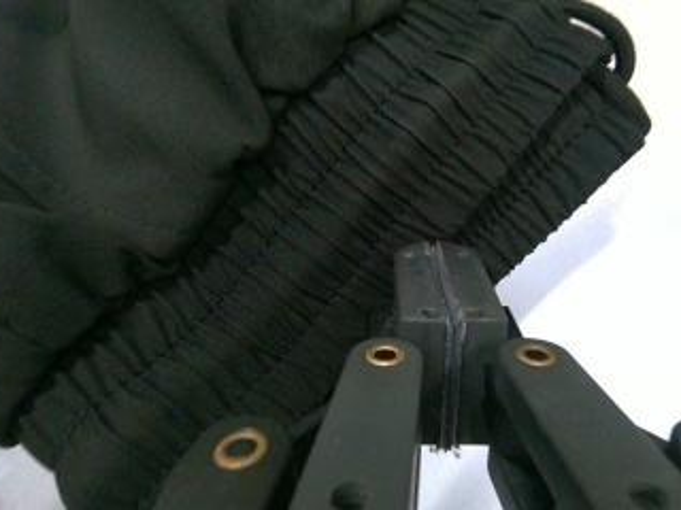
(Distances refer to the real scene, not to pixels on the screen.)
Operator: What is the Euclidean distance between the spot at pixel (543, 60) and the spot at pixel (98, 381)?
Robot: That's roughly 13.9 cm.
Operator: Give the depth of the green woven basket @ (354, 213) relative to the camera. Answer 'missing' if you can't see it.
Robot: missing
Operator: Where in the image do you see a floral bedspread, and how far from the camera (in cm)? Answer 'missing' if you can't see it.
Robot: missing
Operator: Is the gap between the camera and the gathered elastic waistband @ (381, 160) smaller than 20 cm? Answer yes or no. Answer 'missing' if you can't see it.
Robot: yes
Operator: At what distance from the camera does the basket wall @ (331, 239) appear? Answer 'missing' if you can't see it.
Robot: missing
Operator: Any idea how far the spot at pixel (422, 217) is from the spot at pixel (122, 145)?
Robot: Straight line: 7.4 cm.
